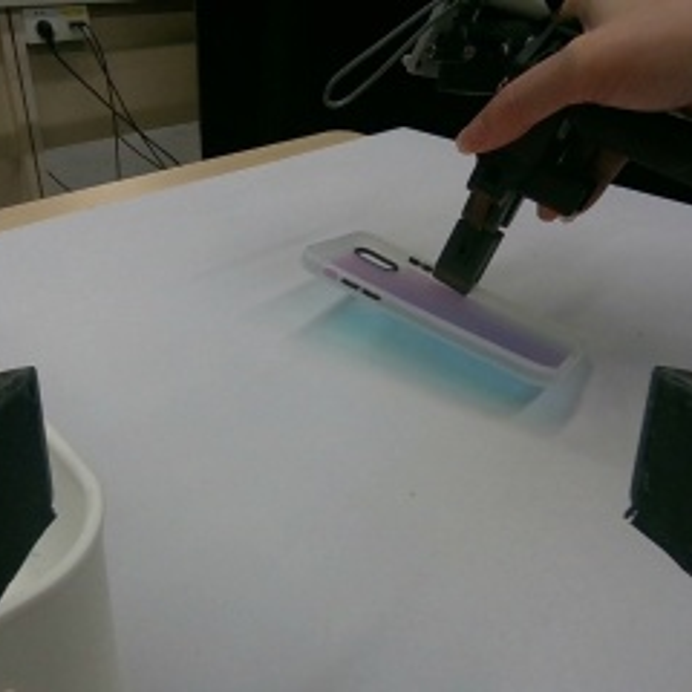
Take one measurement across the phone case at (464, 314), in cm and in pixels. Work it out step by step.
Actual size ≈ 14.9 cm
Edge pixels: (321, 243), (569, 366)
Apparent size = √((569 − 321)² + (366 − 243)²) = 277 px
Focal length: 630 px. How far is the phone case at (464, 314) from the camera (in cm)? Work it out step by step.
Depth = focal length × actual size / apparent size = 630 × 14.9 / 277 = 33.9 cm
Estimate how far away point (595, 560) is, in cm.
23.1
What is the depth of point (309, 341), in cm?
35.0
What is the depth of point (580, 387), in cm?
32.3
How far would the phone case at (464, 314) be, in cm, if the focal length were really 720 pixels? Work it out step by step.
Depth = focal length × actual size / apparent size = 720 × 14.9 / 277 = 38.7 cm
